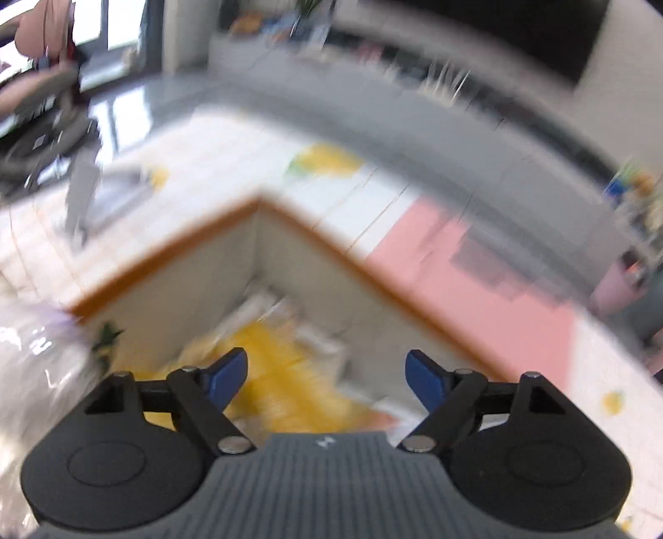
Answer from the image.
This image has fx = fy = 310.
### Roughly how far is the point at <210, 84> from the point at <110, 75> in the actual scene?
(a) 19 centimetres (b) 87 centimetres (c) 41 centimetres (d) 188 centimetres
(b) 87 centimetres

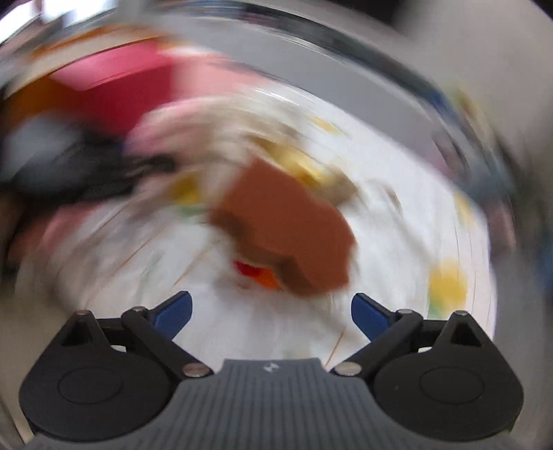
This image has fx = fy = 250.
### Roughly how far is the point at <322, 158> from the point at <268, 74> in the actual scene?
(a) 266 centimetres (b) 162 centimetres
(b) 162 centimetres

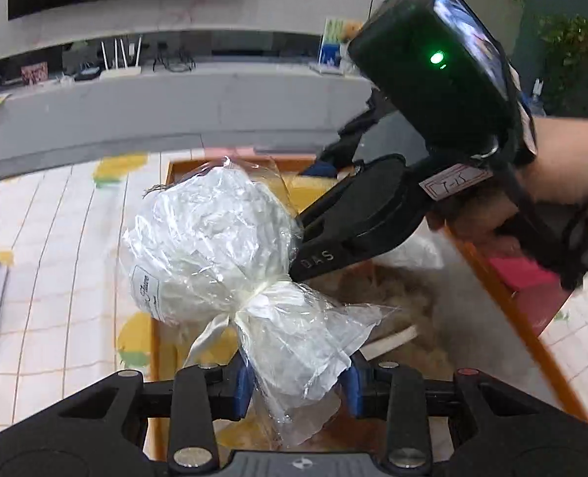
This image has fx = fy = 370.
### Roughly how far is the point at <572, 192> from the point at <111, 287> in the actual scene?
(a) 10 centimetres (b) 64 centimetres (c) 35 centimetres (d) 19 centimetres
(c) 35 centimetres

